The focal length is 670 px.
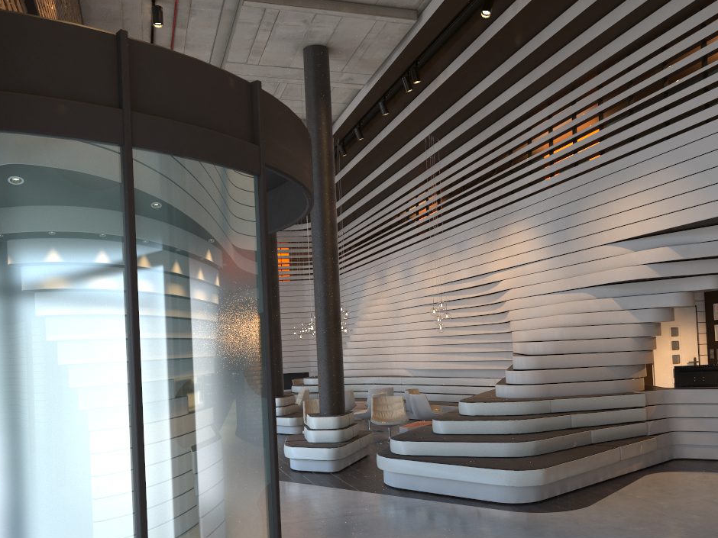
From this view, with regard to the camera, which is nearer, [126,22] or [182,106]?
[182,106]

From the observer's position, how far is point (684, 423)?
8563mm

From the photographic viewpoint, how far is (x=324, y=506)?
687cm

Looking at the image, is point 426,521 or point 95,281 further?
point 426,521

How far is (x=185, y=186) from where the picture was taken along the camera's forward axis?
251 centimetres

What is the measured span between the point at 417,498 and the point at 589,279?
408 cm

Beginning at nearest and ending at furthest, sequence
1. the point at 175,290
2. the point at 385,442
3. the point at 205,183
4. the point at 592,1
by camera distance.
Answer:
the point at 175,290
the point at 205,183
the point at 592,1
the point at 385,442

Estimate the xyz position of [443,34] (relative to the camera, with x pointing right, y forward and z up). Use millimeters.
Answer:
(1206, 9969, 3326)

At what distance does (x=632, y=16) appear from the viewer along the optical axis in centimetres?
825

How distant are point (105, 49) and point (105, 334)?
973 mm

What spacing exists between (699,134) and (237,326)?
6758mm

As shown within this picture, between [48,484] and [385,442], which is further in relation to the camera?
[385,442]

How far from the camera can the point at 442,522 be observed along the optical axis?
6032 millimetres

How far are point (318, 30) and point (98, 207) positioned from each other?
7.90m

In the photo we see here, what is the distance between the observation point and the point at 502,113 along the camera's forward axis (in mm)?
11418

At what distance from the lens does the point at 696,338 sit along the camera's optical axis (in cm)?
1096

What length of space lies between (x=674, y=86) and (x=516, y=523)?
17.7 feet

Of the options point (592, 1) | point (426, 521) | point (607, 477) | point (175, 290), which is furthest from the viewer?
point (592, 1)

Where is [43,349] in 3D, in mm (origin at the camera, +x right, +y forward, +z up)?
(-998, 2122, -254)

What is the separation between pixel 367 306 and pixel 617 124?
10252mm

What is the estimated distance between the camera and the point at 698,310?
11024 millimetres

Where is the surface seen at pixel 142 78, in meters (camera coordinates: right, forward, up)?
(-0.76, 2.45, 0.66)

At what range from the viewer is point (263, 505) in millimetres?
2626
